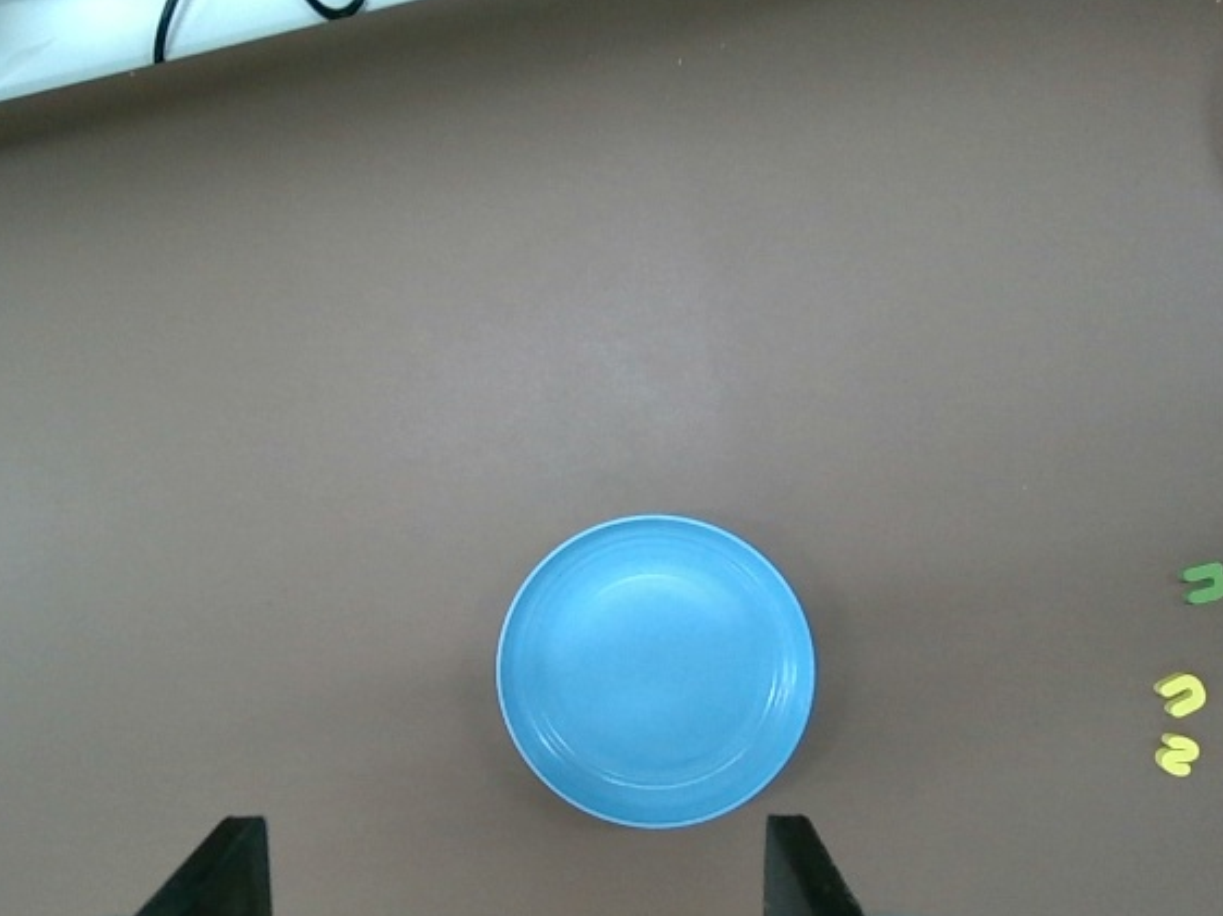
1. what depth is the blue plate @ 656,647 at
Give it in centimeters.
54.3 cm
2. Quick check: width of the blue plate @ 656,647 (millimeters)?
195 mm
